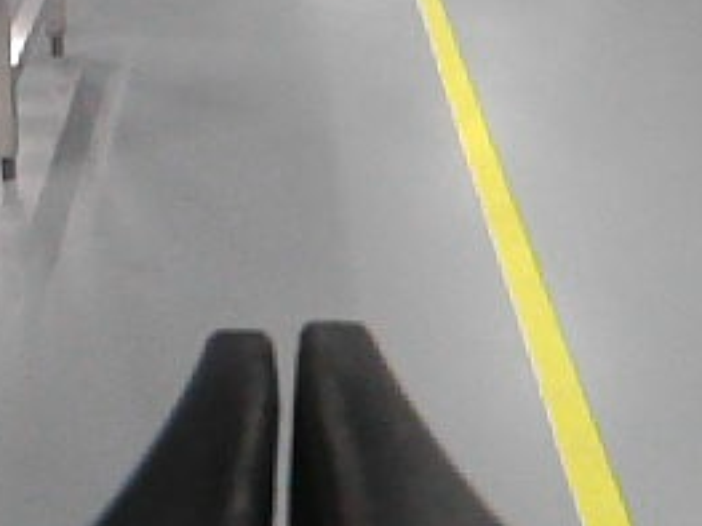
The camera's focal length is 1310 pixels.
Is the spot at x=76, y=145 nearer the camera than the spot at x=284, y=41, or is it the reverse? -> The spot at x=76, y=145.
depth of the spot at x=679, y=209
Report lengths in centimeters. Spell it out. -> Two hundred seventeen centimetres.
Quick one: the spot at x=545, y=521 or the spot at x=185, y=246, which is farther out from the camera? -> The spot at x=185, y=246.
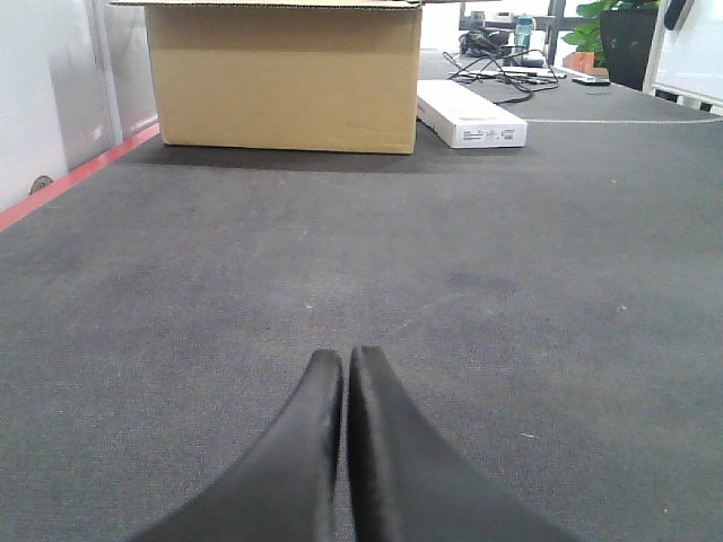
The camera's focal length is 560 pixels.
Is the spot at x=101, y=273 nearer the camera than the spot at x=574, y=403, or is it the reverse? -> The spot at x=574, y=403.
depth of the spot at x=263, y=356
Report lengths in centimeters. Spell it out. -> Forty-three centimetres.
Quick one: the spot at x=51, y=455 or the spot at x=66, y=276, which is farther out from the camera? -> The spot at x=66, y=276.
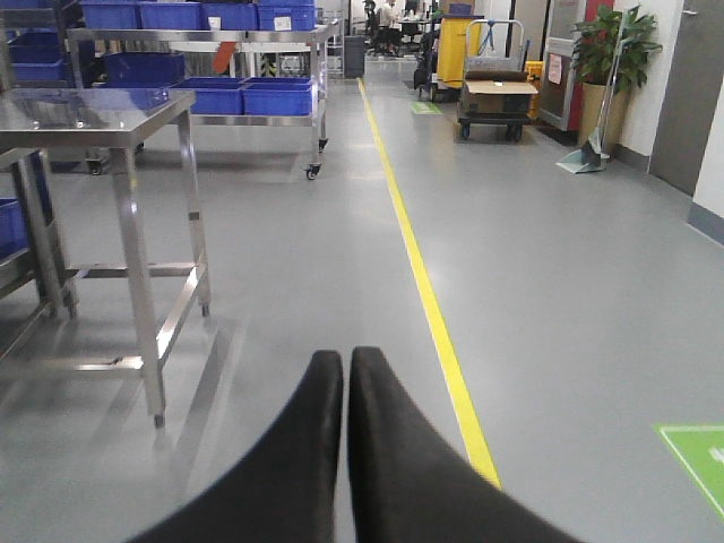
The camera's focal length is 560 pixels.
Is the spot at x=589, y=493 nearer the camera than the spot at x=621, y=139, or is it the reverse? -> The spot at x=589, y=493.
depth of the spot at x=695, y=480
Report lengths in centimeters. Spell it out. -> One hundred thirty-three centimetres.
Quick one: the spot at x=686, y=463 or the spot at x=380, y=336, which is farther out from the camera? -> The spot at x=380, y=336.
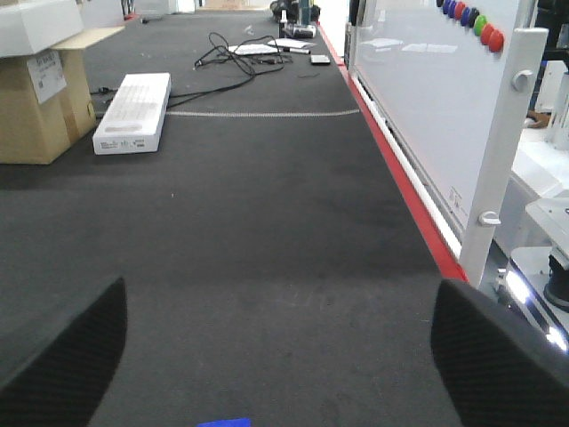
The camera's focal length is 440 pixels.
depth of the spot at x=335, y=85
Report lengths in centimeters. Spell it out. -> One hundred fifty-five centimetres.
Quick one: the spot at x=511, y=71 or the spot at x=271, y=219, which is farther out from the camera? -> The spot at x=271, y=219.
